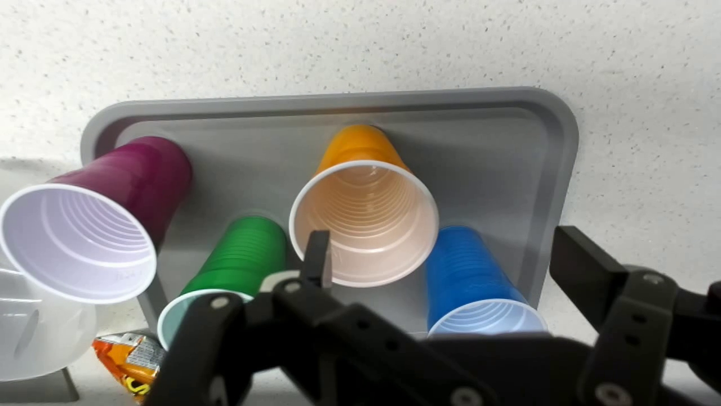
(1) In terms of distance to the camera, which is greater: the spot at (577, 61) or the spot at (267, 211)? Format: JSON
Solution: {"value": "spot at (267, 211)"}
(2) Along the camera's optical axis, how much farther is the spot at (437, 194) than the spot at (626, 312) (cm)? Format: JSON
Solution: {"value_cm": 29.2}
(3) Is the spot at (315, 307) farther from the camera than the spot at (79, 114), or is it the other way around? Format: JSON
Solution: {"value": "spot at (79, 114)"}
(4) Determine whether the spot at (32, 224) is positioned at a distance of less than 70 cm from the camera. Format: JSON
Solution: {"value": true}
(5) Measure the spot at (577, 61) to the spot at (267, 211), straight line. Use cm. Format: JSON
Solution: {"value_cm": 29.3}
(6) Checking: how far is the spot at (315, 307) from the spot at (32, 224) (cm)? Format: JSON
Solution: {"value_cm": 26.2}
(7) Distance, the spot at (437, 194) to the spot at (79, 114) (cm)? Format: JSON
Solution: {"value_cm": 31.1}
